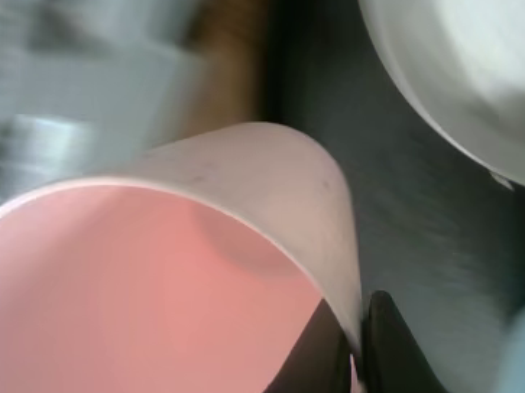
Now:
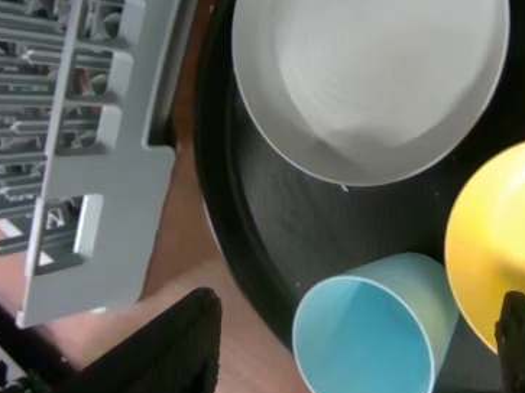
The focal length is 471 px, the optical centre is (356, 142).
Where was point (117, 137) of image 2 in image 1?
[125, 27]
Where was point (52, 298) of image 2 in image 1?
out of view
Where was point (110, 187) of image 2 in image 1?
[99, 107]
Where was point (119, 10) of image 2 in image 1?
out of view
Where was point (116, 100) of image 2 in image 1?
out of view
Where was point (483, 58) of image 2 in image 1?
out of view
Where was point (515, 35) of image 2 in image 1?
out of view
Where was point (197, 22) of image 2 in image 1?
out of view
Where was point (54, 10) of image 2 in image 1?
out of view
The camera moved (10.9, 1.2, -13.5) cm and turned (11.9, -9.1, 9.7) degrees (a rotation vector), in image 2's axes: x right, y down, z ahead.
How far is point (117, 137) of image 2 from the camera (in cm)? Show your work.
Match in image 1: (125, 27)
Lens distortion: small
Without the rotation = (125, 27) rotated by (-11.9, 9.1, -9.7) degrees = (209, 162)
Parallax in x = 209 - 117 = 92 px
Pixels from centre = 209 - 356 = -147 px
Depth = (focal length * move right - pixels from centre * move ahead) / parallax = (471 * 10.9 - (-147) * (-13.5)) / 92 = (5133.9 - 1984.5) / 92 = 3149.4 / 92 = 34.2 cm
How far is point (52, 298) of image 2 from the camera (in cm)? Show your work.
Match in image 1: out of view, so can't triangulate
Estimated depth ≈ 35.1 cm
